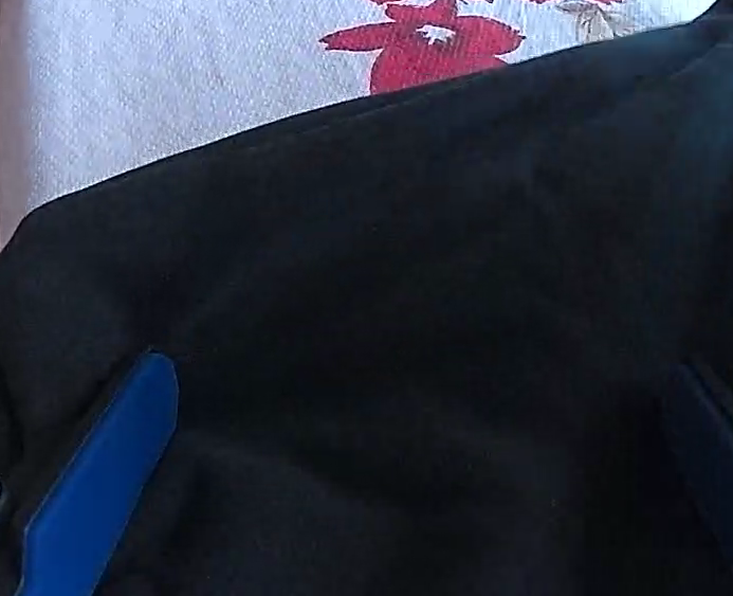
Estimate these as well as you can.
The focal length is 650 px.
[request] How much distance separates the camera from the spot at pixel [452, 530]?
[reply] about 4.3 in
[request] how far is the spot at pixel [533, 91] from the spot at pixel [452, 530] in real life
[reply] about 4.1 in
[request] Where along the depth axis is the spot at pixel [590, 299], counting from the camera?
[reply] about 5.0 in
